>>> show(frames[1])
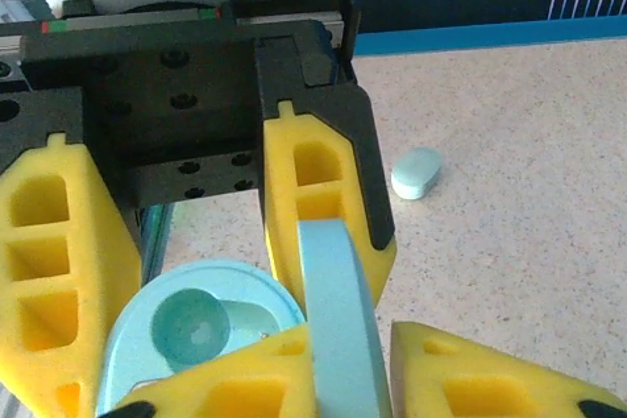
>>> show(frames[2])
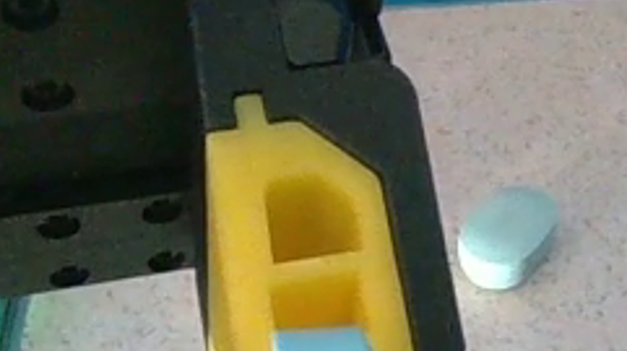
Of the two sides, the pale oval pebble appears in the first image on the right.
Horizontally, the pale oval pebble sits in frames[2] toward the right.
